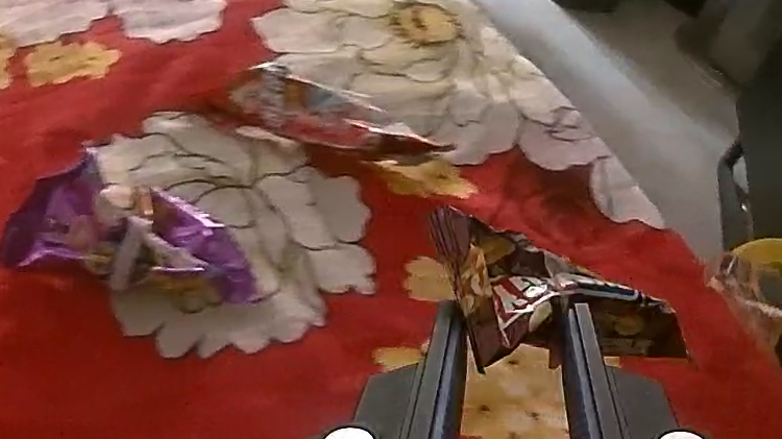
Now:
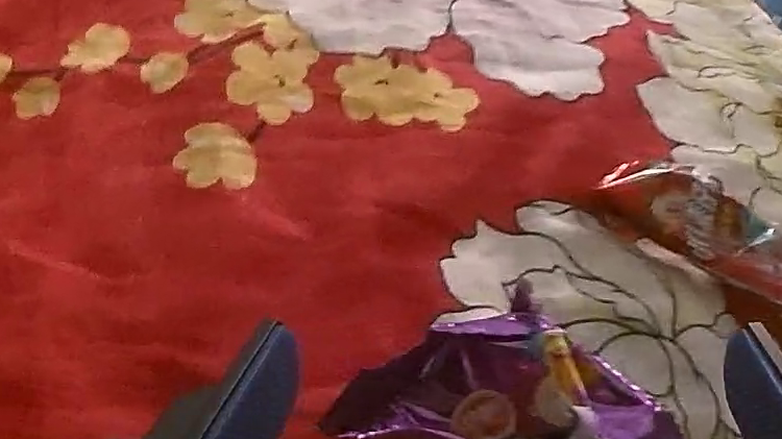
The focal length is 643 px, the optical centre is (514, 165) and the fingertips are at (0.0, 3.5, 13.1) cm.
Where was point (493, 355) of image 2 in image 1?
[75, 189]
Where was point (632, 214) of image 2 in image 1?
[226, 107]
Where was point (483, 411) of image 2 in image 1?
[80, 231]
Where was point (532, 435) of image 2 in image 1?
[103, 238]
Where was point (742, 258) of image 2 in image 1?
[307, 119]
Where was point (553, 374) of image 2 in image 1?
[131, 207]
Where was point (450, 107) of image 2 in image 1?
[99, 64]
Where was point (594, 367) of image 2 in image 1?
[166, 202]
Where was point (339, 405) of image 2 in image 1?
[3, 245]
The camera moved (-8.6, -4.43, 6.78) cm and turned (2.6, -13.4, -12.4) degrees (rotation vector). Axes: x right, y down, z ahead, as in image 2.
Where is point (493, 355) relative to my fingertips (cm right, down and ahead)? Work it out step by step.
In image 1: (75, 189)
Lens distortion: too large to triangulate
Depth ≈ 11.5 cm
Right of the camera = (x − centre x) × depth ÷ focal length = (493 − 514) × 11.5 ÷ 643 = -0.4 cm
Down from the camera = (y − centre y) × depth ÷ focal length = (355 − 165) × 11.5 ÷ 643 = 3.4 cm
Offset = (right, down, depth) − fingertips = (-0.4, 3.4, 11.5) − (0.0, 3.5, 13.1) = (-0.4, -0.1, -1.6) cm
Would closing now pinch that exact spot? yes
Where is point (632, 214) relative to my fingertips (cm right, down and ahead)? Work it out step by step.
In image 1: (226, 107)
Lens distortion: too large to triangulate
Depth ≈ 18.6 cm
Right of the camera = (x − centre x) × depth ÷ focal length = (632 − 514) × 18.6 ÷ 643 = 3.4 cm
Down from the camera = (y − centre y) × depth ÷ focal length = (214 − 165) × 18.6 ÷ 643 = 1.4 cm
Offset = (right, down, depth) − fingertips = (3.4, 1.4, 18.6) − (0.0, 3.5, 13.1) = (3.4, -2.1, 5.5) cm
Would closing now pinch that exact spot? no
